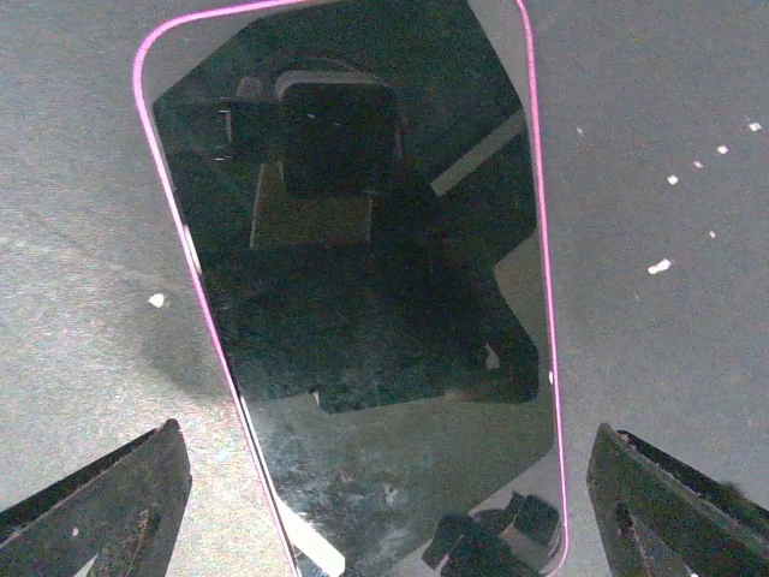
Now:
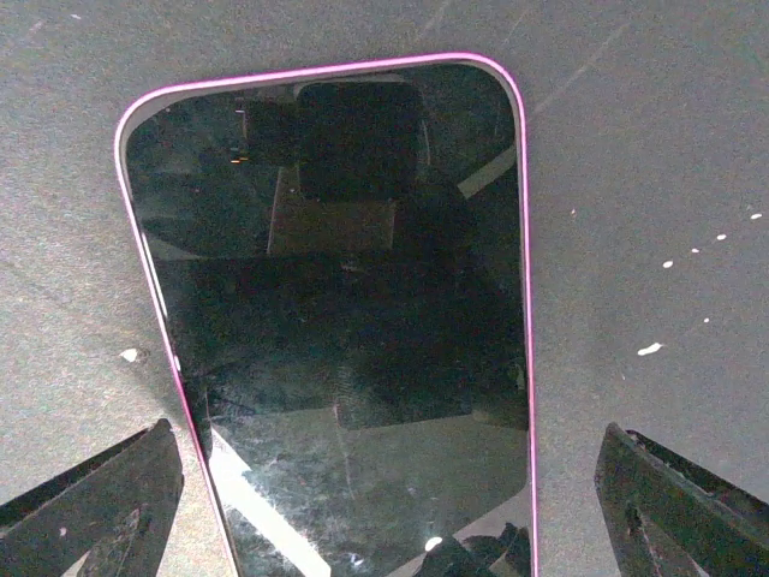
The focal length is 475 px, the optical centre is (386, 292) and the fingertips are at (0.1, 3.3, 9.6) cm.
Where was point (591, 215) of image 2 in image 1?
[598, 139]
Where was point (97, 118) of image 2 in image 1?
[112, 60]
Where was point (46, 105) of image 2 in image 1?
[59, 46]
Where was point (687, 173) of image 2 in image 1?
[688, 88]
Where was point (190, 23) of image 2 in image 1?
out of view
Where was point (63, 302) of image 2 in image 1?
[88, 249]
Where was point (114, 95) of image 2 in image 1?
[127, 32]
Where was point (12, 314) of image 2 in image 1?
[39, 264]
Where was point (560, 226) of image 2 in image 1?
[569, 151]
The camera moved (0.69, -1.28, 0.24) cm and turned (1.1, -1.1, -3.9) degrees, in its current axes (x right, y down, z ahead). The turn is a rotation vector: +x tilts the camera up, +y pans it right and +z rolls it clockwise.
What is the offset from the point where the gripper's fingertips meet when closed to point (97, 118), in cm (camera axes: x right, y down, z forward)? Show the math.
Match in image 1: (112, 60)
Lens distortion: small
With the camera's turn undone = (112, 60) rotated by (-1.1, 1.1, 3.9) degrees = (142, 56)
Parallax in y = 56 - 118 = -62 px
Pixels from centre = 56 - 292 = -236 px
Depth = (focal length * move down - pixels from centre * move ahead) / parallax = (475 * (-1.28) - (-236) * 0.24) / (-62) = (-608 - (-56.64)) / (-62) = -551.36 / (-62) = 8.9 cm
Right of the camera = (x - centre x) * depth / focal length = (97 - 386) * 8.9 / 475 = -5.4 cm
Down from the camera = (y - centre y) * depth / focal length = (118 - 292) * 8.9 / 475 = -3.3 cm
From the fingertips = (right, down, depth) - fingertips = (-5.4, -3.3, 8.9) - (0.1, 3.3, 9.6) = (-5.5, -6.6, -0.7) cm
Between the fingers? no
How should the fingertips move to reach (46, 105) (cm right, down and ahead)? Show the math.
Match in image 1: (59, 46)
Lens distortion: small
With the camera's turn undone = (59, 46) rotated by (-1.1, 1.1, 3.9) degrees = (92, 40)
Parallax in y = 40 - 105 = -65 px
Pixels from centre = 40 - 292 = -252 px
Depth = (focal length * move down - pixels from centre * move ahead) / parallax = (475 * (-1.28) - (-252) * 0.24) / (-65) = (-608 - (-60.48)) / (-65) = -547.52 / (-65) = 8.4 cm
Right of the camera = (x - centre x) * depth / focal length = (46 - 386) * 8.4 / 475 = -6.0 cm
Down from the camera = (y - centre y) * depth / focal length = (105 - 292) * 8.4 / 475 = -3.3 cm
From the fingertips = (right, down, depth) - fingertips = (-6.0, -3.3, 8.4) - (0.1, 3.3, 9.6) = (-6.1, -6.6, -1.2) cm
Between the fingers? no
